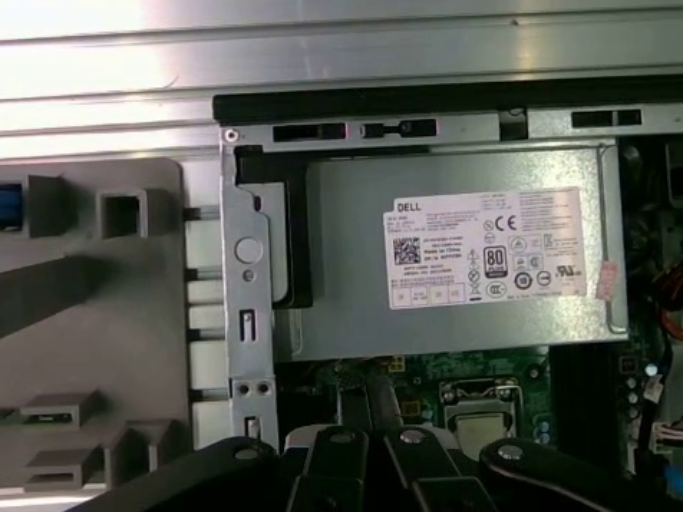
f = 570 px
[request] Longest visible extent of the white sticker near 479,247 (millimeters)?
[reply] 76
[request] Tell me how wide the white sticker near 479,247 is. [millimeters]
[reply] 42
